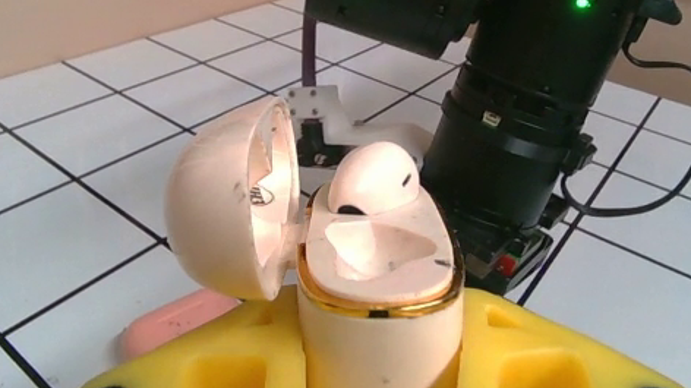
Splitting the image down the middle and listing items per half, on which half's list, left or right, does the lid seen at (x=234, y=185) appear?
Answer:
Left
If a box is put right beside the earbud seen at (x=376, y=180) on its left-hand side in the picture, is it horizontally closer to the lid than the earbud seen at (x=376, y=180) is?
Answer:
Yes
